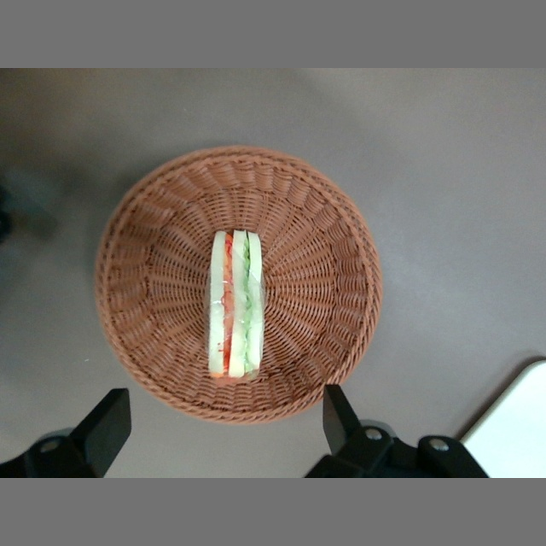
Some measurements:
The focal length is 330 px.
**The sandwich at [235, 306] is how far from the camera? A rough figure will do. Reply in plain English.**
The distance from the camera to the sandwich at [235, 306] is 12 inches.

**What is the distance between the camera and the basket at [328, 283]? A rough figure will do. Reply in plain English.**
From the lens, the basket at [328, 283] is about 15 inches away.

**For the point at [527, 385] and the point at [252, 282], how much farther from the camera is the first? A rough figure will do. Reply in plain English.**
The depth gap between the point at [252, 282] and the farther point at [527, 385] is 4 inches.

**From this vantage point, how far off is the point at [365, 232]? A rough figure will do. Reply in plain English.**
Measured from the camera, the point at [365, 232] is 13 inches away.

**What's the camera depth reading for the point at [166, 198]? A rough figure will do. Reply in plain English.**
The distance from the camera to the point at [166, 198] is 13 inches.

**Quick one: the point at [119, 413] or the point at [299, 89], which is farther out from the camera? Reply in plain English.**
Of the point at [299, 89] and the point at [119, 413], the more remote from the camera is the point at [299, 89].

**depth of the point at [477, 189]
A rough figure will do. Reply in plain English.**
From the lens, the point at [477, 189] is about 15 inches away.

